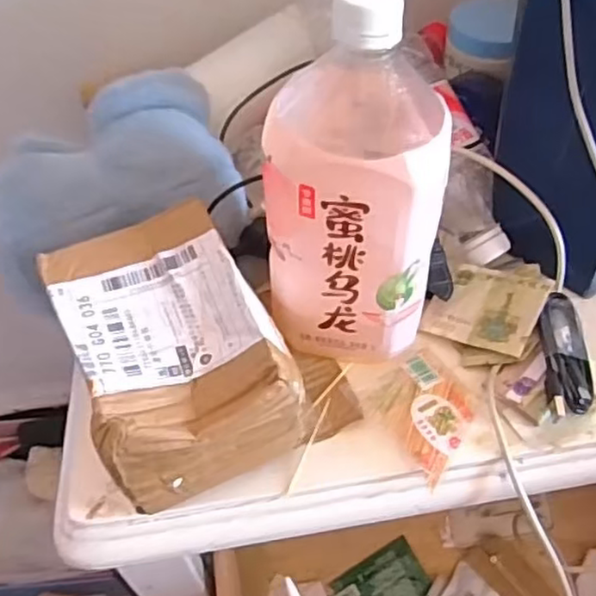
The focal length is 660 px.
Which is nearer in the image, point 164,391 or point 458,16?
point 164,391

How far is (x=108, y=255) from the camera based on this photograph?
14.50 inches

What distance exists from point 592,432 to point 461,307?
11.2 cm

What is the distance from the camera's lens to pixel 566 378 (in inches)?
14.14

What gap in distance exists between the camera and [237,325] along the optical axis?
33.5 cm

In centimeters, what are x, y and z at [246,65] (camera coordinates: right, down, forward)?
(-3.5, -17.1, 49.7)

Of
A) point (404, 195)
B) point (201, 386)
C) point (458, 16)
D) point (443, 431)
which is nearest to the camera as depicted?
point (404, 195)

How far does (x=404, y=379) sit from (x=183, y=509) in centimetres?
14.2

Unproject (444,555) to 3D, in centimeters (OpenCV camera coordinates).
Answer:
(12.0, 20.9, 51.8)

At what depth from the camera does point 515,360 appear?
1.262ft

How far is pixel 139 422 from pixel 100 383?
25 mm

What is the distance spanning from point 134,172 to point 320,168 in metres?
0.16

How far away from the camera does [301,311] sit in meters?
0.38

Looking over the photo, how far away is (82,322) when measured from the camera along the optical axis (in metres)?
0.34

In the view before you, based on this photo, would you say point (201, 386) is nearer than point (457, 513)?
Yes

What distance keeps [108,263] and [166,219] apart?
1.50 inches

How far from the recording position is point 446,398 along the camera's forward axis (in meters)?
0.39

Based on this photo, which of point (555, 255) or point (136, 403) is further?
point (555, 255)

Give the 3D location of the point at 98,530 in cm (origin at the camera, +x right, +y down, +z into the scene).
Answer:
(-10.0, 12.0, 35.6)

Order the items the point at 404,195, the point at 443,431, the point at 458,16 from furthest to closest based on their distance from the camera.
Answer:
the point at 458,16
the point at 443,431
the point at 404,195

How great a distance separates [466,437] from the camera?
365 millimetres

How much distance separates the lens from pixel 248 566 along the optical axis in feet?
1.72

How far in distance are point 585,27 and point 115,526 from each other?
1.172 feet
